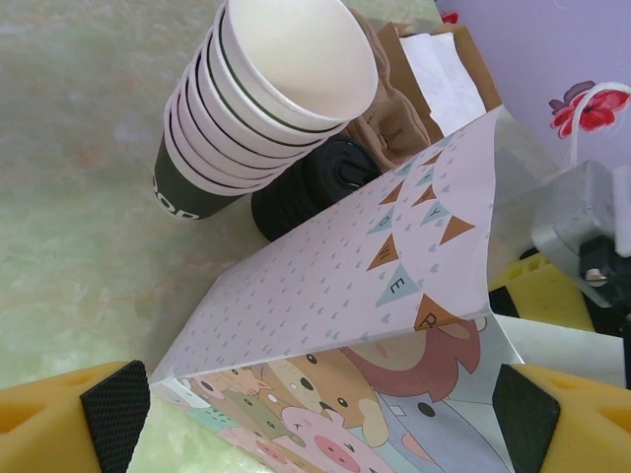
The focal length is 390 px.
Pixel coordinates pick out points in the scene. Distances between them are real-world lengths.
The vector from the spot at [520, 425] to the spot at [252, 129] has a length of 0.170 m.
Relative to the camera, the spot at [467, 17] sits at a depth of 0.769 m.
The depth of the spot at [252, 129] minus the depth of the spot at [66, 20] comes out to -0.144 m.
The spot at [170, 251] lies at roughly 0.339 m from the camera.
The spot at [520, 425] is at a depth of 0.083 m.
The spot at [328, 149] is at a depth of 0.325 m.
